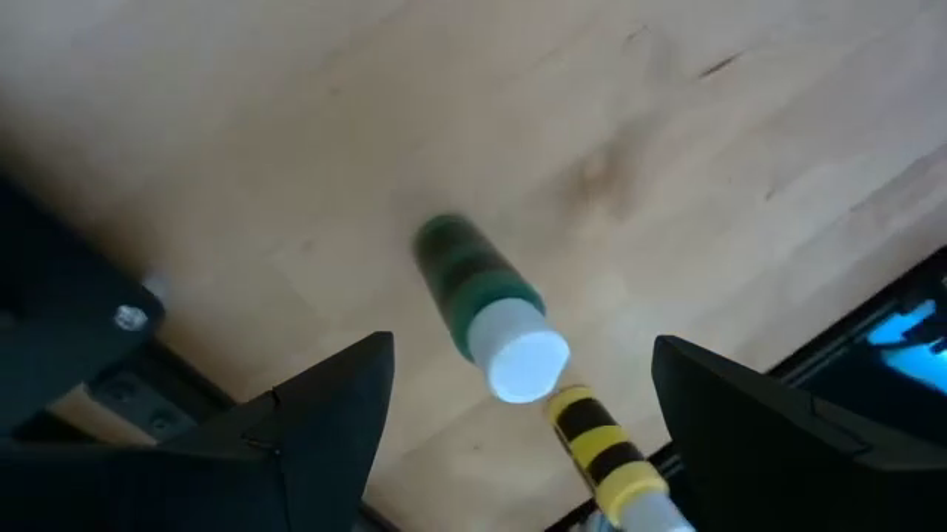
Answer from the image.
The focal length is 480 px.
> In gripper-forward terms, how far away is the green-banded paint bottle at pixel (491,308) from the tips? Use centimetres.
4.4 centimetres
